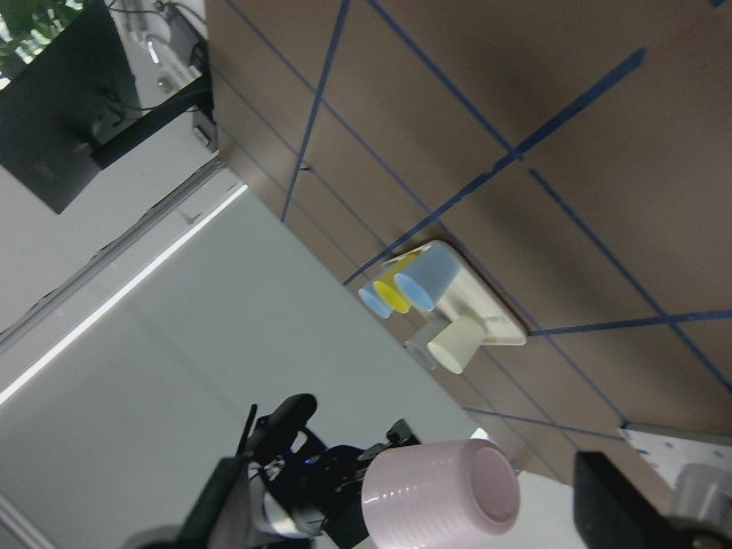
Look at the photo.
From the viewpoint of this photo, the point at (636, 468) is 906mm away.
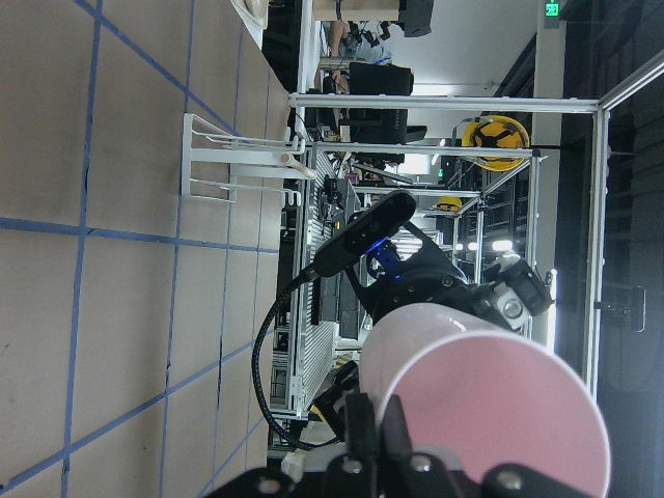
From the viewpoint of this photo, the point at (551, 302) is 239mm away.
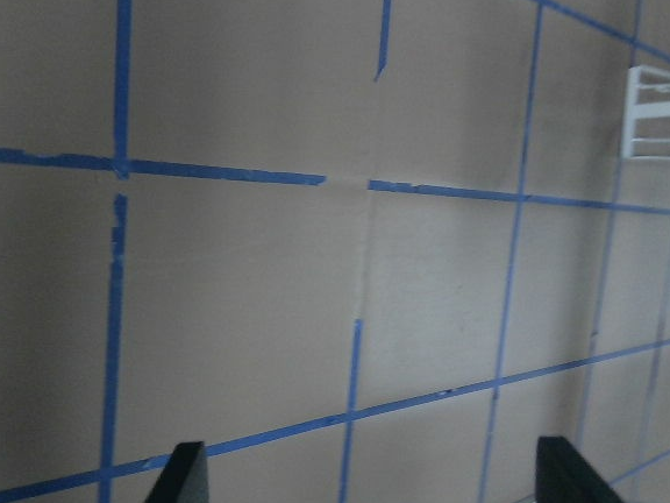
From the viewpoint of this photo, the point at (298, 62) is 473mm away.
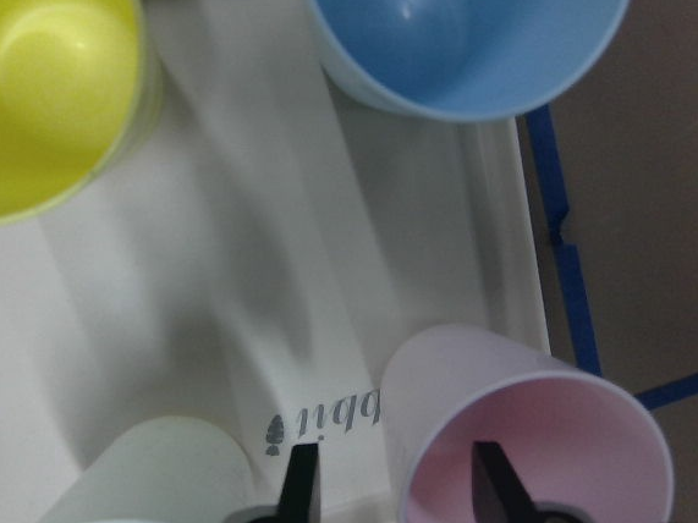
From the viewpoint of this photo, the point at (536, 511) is 117mm away.
